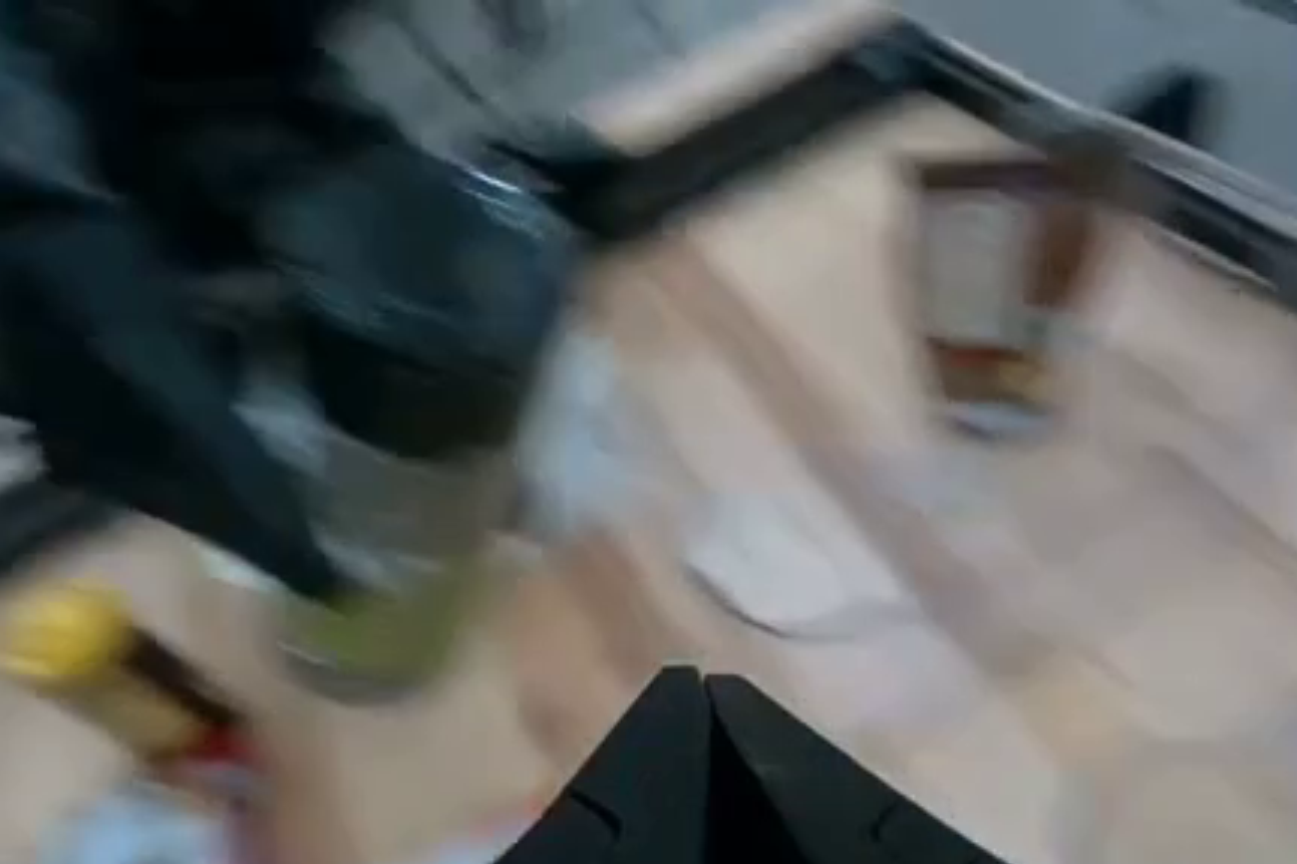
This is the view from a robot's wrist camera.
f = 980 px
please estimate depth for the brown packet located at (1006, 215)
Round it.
About 39 cm
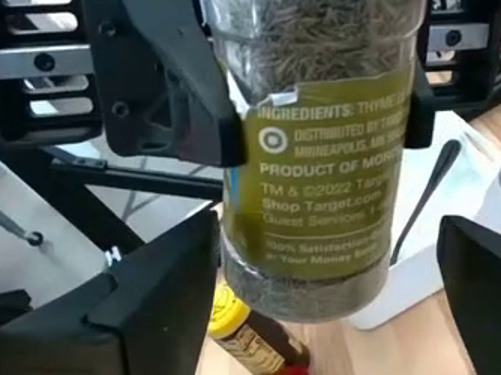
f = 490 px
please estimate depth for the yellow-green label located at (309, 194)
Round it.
About 10 cm
